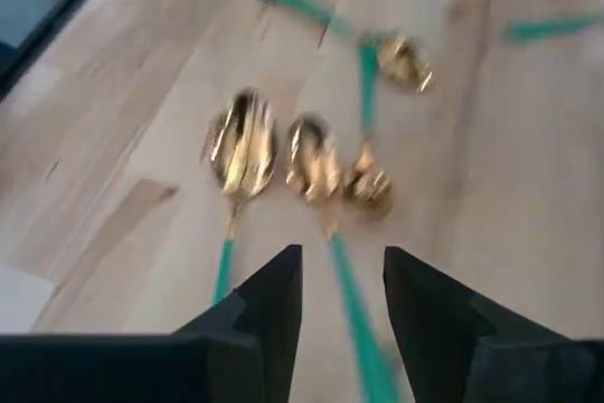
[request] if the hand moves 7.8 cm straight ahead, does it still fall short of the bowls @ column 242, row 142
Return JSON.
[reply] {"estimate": true}
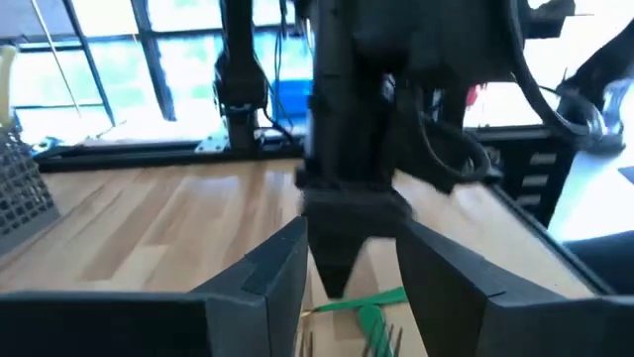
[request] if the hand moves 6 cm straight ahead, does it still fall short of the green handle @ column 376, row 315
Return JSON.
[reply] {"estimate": true}
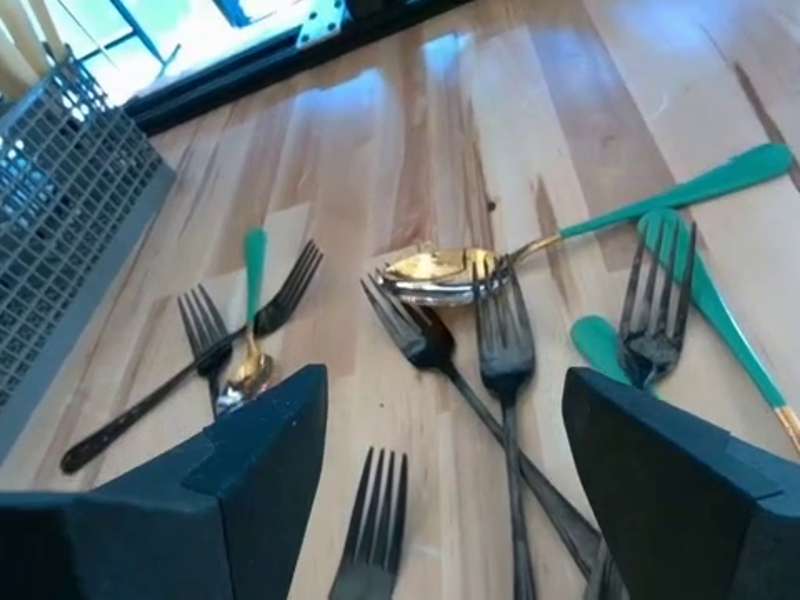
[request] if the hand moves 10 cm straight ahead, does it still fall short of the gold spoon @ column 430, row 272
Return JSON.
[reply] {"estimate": true}
